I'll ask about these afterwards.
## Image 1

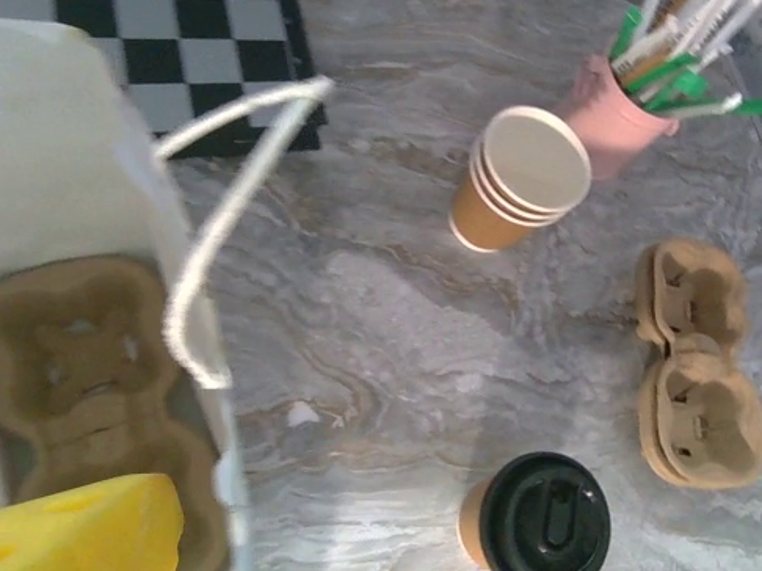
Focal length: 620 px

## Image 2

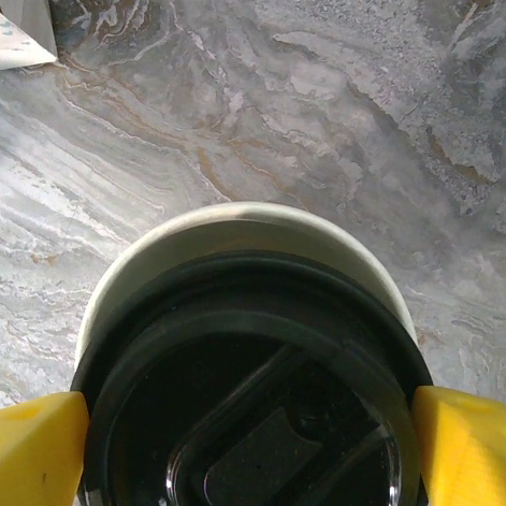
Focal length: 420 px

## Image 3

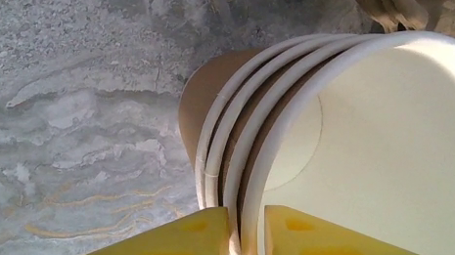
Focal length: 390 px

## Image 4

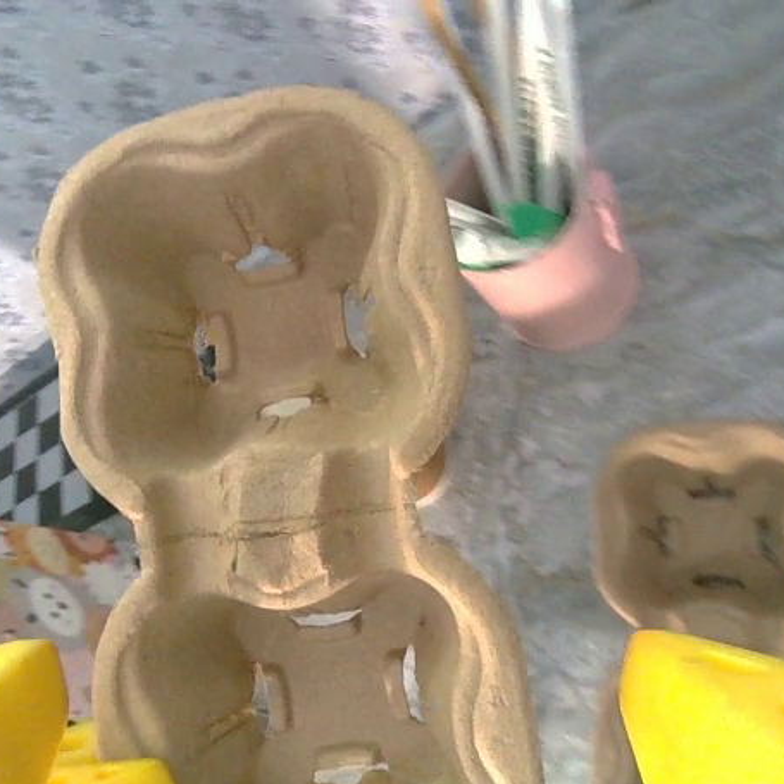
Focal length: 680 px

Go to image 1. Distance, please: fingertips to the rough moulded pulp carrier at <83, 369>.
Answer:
40.6 cm.
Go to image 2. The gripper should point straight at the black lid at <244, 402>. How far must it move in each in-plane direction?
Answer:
Left 0.1 cm, up 0.9 cm.
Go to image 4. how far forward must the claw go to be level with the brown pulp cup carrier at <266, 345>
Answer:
12.4 cm.
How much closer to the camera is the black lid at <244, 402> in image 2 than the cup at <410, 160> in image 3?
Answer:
5.7 cm.
